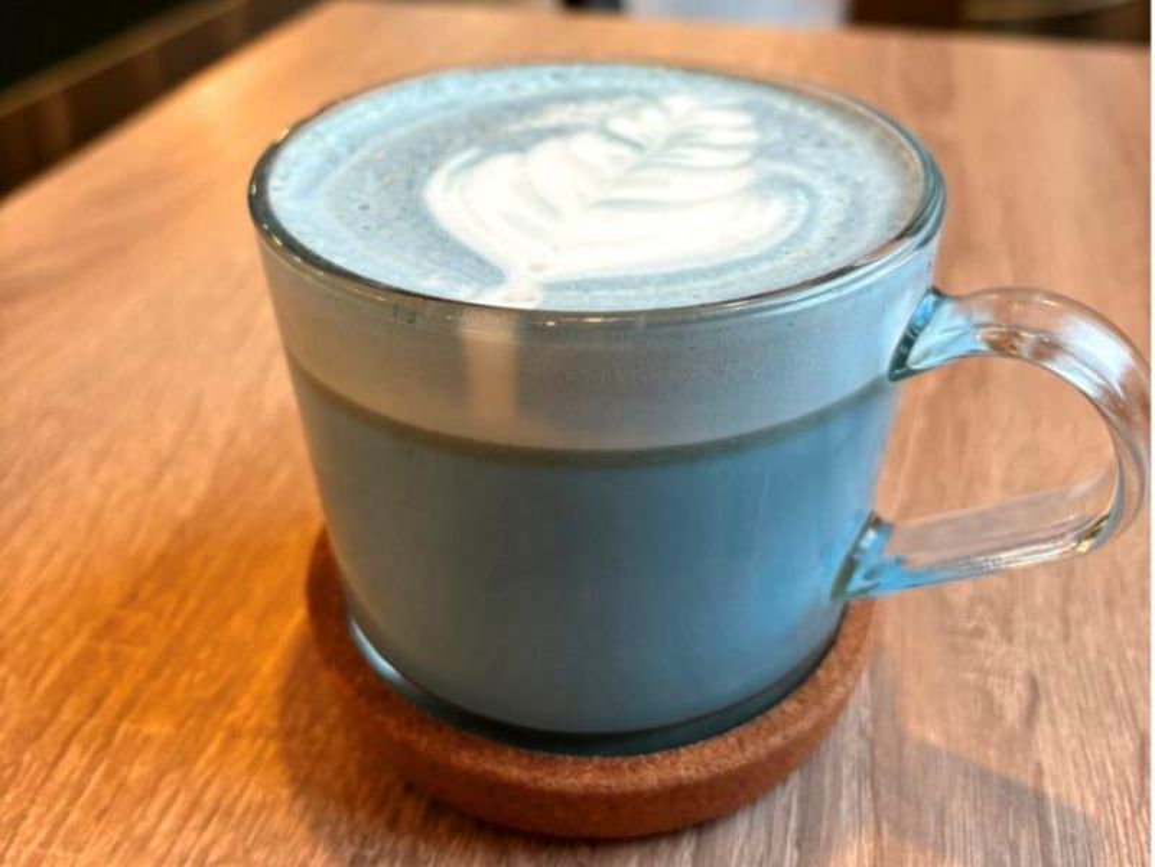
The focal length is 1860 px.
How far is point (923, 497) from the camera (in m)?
0.369
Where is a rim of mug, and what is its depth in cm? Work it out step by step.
Location: (664, 314)
Edges: (254, 221), (942, 210)
Apparent size = √((942 - 254)² + (221 - 210)²) = 688 px
Actual size ≈ 9.6 cm
Depth = focal length · actual size / apparent size = 1860 · 9.6 / 688 = 26.0 cm
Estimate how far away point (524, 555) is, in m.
0.267
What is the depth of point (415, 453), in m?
0.265
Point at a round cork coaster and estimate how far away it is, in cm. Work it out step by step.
Location: (585, 778)
Edges: (351, 713), (806, 756)
Apparent size = √((806 - 351)² + (756 - 713)²) = 457 px
Actual size ≈ 7.1 cm
Depth = focal length · actual size / apparent size = 1860 · 7.1 / 457 = 28.9 cm
